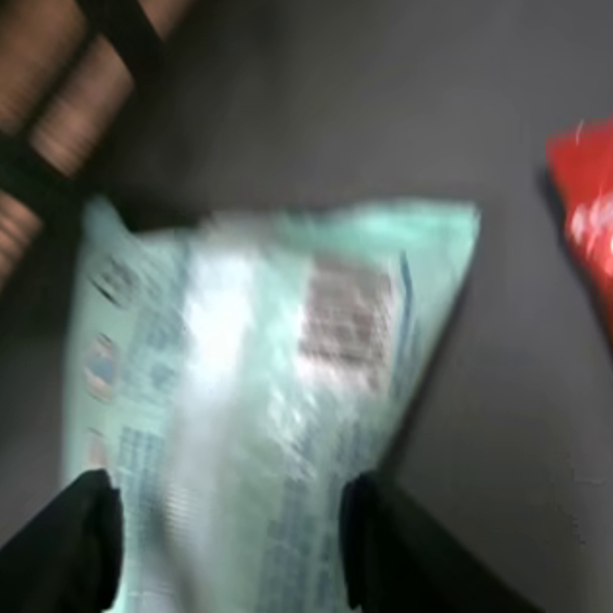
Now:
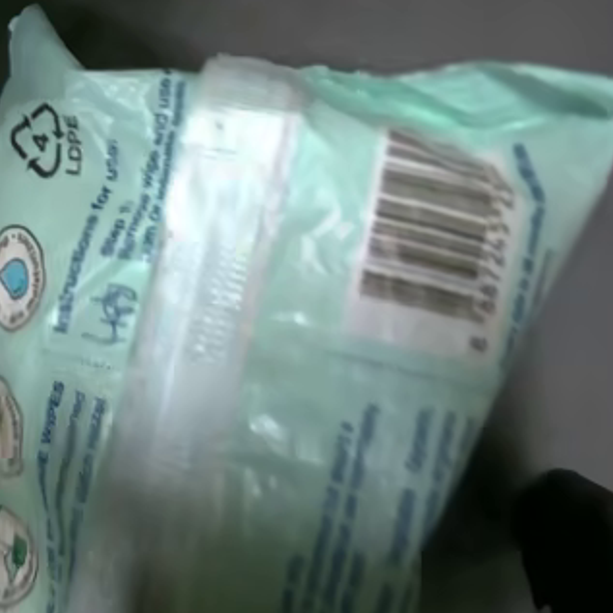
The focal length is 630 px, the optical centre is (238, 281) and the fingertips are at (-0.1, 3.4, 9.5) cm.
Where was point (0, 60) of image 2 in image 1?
[77, 228]
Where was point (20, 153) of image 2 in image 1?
[98, 289]
